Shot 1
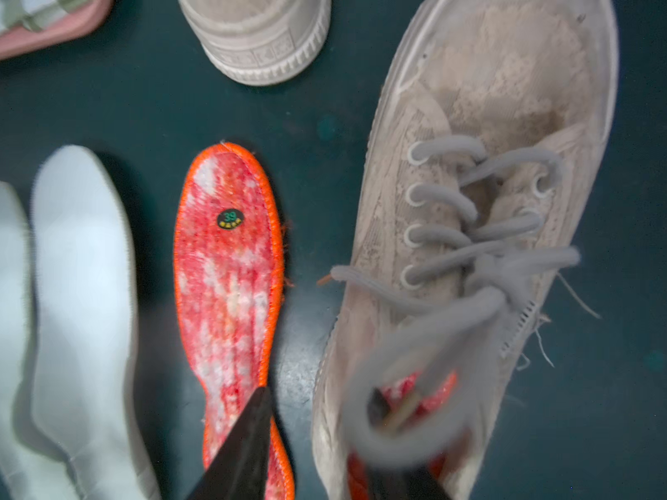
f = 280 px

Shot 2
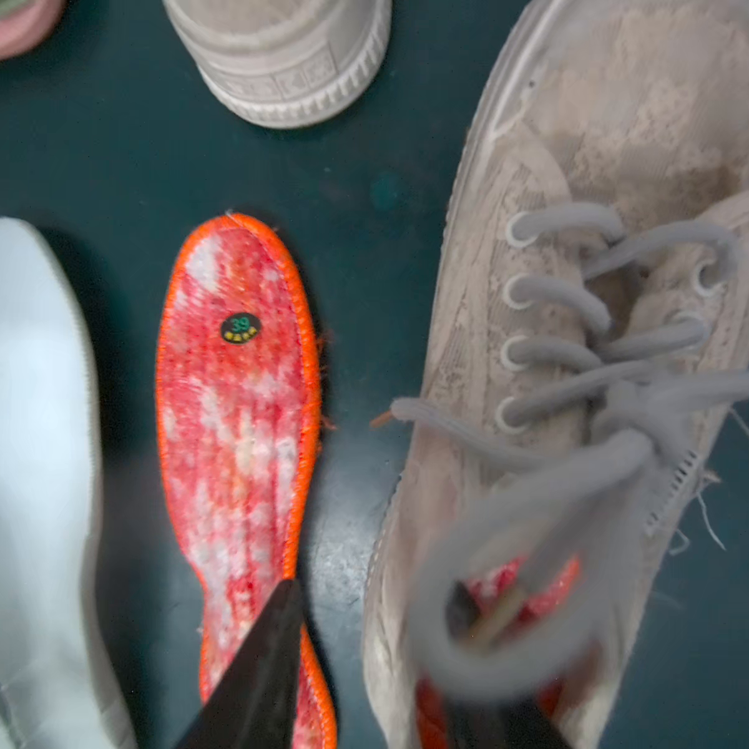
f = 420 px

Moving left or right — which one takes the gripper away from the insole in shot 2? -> Right.
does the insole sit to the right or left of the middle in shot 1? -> Left.
